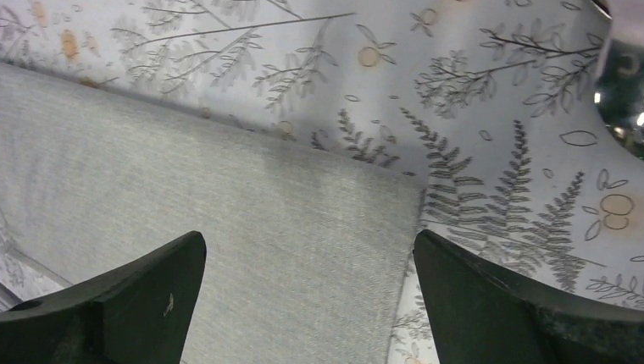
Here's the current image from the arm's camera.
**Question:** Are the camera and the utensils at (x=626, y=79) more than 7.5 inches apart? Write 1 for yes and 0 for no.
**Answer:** 0

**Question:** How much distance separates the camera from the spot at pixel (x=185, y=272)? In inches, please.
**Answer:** Depth: 4.8 inches.

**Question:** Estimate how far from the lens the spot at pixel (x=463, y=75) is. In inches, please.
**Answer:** Around 5.5 inches.

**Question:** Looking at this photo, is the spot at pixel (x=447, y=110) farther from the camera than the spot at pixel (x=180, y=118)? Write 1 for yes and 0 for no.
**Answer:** 0

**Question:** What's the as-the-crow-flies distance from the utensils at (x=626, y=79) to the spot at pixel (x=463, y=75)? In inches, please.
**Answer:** Roughly 1.9 inches.

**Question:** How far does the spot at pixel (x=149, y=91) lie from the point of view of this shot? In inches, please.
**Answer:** Somewhere near 9.2 inches.

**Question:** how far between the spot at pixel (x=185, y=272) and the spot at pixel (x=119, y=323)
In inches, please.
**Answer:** Close to 1.7 inches.

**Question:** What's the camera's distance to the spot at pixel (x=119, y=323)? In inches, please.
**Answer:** Estimated at 3.2 inches.

